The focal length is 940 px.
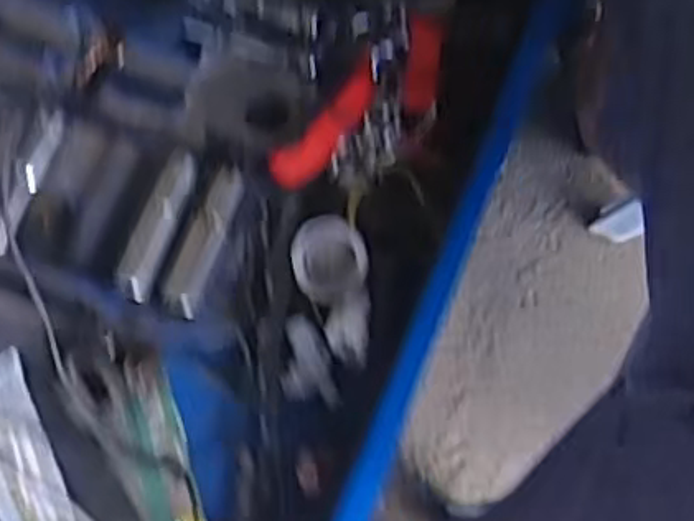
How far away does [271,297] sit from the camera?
0.411m

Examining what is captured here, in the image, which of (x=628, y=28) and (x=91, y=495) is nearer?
(x=91, y=495)

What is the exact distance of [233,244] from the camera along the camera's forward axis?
1.349 feet

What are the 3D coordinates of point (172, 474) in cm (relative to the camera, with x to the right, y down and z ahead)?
(-7.6, 9.3, 40.6)

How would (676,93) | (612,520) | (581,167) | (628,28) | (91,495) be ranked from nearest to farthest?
(91,495) → (612,520) → (676,93) → (628,28) → (581,167)

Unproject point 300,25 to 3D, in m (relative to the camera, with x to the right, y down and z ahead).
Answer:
(-0.022, -0.110, 0.437)

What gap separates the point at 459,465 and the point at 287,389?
2.253ft

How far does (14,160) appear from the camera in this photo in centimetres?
41.6

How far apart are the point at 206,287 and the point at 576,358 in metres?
0.760

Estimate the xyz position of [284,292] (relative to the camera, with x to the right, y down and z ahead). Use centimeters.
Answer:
(-2.8, 1.4, 41.3)

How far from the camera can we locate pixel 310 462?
1.318 feet

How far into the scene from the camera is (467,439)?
3.497ft

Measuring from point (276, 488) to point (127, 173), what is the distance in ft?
0.512

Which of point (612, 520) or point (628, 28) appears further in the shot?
point (628, 28)

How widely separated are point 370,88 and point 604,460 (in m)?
0.247

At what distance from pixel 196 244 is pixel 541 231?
78.5 cm

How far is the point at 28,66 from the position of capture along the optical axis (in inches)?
17.04

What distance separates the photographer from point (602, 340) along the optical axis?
3.564 feet

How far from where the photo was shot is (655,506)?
19.59 inches

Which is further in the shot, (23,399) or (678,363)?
(678,363)

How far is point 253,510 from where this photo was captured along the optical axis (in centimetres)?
40.0

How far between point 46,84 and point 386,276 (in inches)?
7.12

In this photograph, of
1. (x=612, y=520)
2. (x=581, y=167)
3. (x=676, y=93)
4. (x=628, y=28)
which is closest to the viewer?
(x=612, y=520)
